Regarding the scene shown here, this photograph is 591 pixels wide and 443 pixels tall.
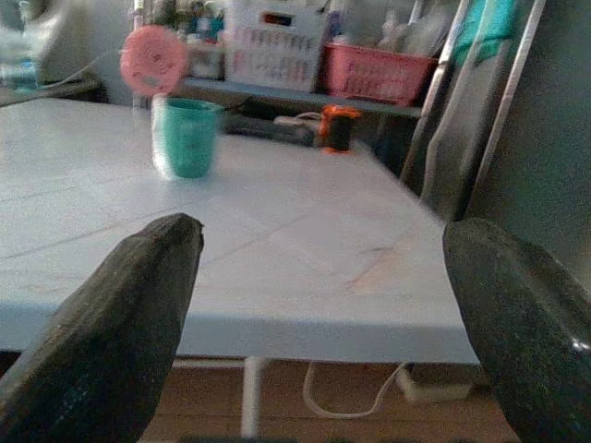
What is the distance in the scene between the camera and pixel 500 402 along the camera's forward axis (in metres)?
0.075

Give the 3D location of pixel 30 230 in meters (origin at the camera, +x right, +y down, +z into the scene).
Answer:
(-0.236, 0.012, 0.331)

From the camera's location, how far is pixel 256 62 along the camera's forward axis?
903mm

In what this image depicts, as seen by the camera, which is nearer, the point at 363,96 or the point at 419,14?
the point at 363,96

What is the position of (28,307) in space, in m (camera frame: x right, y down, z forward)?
(-0.184, 0.063, 0.257)

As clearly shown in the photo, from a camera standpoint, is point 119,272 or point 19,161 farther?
point 19,161

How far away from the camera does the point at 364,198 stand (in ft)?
1.788

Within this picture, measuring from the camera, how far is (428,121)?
39.29 inches

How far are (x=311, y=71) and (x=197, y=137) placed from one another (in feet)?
1.799

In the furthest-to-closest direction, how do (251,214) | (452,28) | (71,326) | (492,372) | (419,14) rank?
(419,14) > (452,28) > (251,214) > (492,372) > (71,326)

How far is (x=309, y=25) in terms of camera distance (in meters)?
0.877

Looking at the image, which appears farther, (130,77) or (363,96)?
(363,96)

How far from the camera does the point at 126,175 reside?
48.6 centimetres

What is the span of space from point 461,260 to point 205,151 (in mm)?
434

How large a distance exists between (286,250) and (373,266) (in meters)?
0.087

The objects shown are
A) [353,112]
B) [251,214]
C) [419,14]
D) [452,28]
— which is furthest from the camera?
[419,14]

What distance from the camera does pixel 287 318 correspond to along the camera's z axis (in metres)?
0.281

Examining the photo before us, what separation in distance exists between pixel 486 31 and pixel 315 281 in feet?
2.490

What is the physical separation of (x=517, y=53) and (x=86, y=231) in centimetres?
84.9

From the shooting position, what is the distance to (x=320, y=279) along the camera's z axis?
0.332 m

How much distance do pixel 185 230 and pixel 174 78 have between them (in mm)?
890

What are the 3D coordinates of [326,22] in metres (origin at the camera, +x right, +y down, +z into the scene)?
(0.075, -0.458, 0.878)

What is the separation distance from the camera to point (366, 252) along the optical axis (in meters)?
0.393
